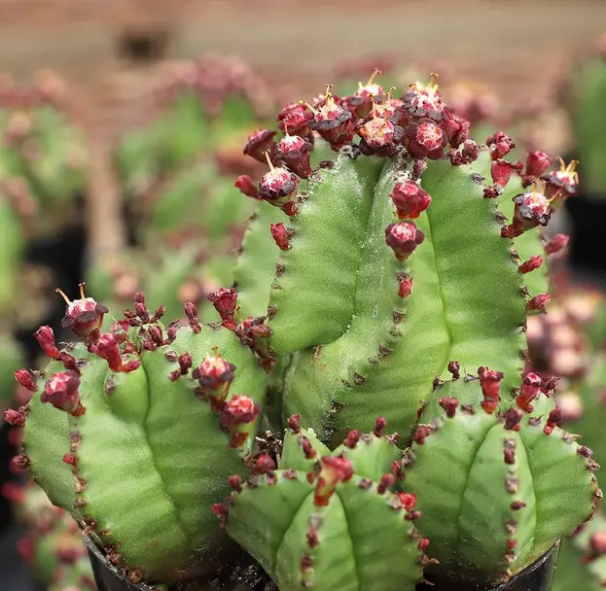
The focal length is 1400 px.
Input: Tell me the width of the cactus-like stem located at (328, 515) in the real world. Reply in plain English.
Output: About 0.026 m.
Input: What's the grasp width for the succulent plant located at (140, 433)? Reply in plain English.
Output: 0.032 m or so.
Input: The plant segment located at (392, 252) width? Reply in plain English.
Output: The plant segment located at (392, 252): about 0.043 m.
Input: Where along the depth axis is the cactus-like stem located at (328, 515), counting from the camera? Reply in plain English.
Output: The cactus-like stem located at (328, 515) sits about 0.179 m away.
